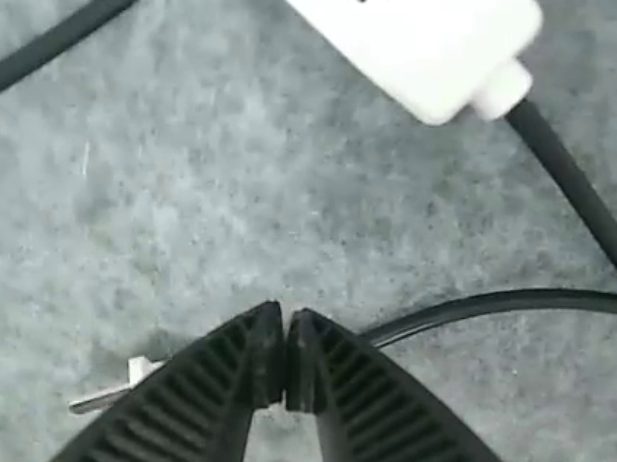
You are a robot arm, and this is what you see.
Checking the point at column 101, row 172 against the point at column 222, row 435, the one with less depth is the point at column 222, row 435.
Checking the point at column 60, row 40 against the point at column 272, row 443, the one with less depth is the point at column 60, row 40.
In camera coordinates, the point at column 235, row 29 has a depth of 13.2 cm.
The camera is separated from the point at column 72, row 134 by 14.2 cm.
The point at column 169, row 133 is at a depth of 14.0 cm.
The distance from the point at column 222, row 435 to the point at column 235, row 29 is 7.8 cm.
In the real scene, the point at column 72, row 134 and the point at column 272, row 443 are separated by 8.7 cm, point to point.
